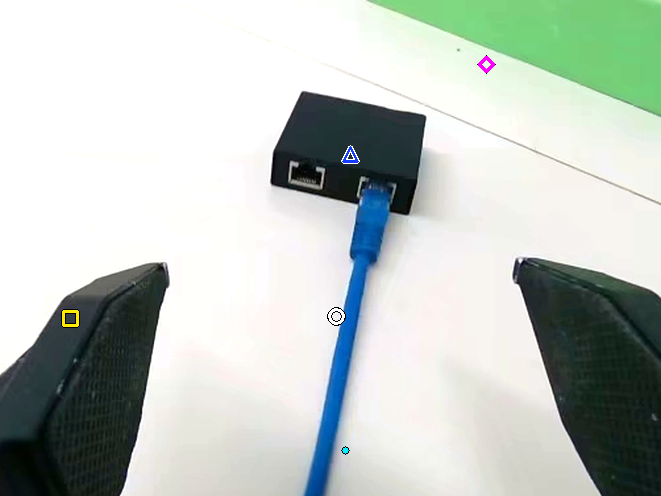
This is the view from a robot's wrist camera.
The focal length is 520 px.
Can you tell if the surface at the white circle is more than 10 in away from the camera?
nope

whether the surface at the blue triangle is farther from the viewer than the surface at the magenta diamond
nope

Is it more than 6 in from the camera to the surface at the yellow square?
nope

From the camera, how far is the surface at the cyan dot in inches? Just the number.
5.4

